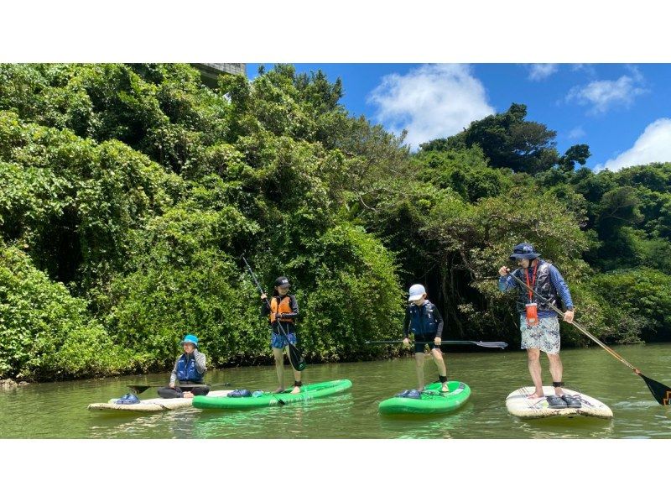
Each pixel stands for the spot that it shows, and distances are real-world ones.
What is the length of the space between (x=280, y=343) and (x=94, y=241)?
8.03 m

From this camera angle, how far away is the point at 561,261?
18.3m

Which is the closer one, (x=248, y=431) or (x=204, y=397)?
(x=248, y=431)

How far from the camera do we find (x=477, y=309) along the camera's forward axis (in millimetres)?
20141

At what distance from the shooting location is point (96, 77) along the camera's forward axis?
669 inches

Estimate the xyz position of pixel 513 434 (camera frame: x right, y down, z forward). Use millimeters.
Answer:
(1750, 1799, 5273)

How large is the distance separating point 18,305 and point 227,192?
6.90m

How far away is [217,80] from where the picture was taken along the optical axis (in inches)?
886

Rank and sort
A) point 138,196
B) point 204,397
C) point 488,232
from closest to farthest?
point 204,397
point 138,196
point 488,232

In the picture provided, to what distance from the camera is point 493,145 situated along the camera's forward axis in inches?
1602

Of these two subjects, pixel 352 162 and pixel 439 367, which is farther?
pixel 352 162

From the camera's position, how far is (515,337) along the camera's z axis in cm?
1988

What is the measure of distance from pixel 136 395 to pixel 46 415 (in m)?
1.18

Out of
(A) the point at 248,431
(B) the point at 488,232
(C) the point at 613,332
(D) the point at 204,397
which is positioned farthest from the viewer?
(C) the point at 613,332

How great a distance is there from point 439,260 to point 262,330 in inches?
316

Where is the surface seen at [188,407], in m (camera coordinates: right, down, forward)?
(-2.13, 2.27, 7.78)

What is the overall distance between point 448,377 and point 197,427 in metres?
6.35

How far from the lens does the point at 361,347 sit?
1595 centimetres

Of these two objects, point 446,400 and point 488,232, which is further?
point 488,232

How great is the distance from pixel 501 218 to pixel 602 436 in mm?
14097

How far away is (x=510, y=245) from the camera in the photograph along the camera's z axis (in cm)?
1805

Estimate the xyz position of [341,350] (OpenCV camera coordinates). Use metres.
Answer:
(0.18, 2.89, 15.62)

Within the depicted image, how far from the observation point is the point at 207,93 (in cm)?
2038
